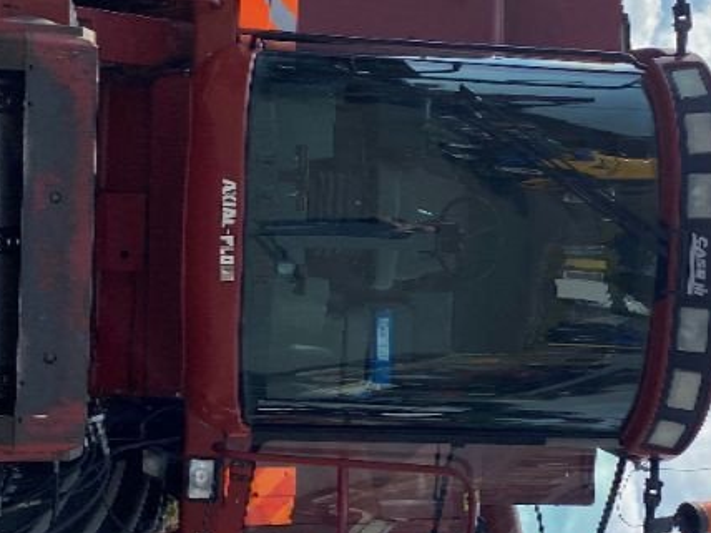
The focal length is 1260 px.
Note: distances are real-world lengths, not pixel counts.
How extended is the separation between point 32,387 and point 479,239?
176cm

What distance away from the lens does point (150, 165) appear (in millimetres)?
5422

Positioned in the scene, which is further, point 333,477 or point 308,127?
point 333,477

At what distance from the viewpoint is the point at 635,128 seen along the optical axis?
16.3 ft

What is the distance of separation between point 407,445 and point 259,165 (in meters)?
1.41

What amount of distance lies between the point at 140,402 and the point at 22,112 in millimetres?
1611

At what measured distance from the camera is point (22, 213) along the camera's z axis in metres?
4.58

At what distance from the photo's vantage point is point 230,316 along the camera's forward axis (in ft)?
15.8

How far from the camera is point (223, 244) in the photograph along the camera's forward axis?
4.80 meters

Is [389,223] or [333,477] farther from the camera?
[333,477]

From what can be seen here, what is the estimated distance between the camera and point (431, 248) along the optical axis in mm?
4844

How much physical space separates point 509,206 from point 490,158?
20 cm

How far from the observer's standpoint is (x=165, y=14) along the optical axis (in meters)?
5.82

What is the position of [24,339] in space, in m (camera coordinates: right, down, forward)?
(-1.21, 0.27, 4.56)

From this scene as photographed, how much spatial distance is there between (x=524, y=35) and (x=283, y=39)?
1377mm

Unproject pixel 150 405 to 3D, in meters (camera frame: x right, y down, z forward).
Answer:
(-0.93, 0.63, 5.67)

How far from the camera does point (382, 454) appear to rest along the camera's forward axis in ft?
18.4

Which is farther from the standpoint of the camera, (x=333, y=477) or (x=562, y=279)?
(x=333, y=477)

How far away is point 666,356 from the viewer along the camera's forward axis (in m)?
4.90

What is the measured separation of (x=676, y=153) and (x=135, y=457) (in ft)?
9.01

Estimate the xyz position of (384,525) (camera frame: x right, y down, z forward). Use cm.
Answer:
(14, 124, 605)
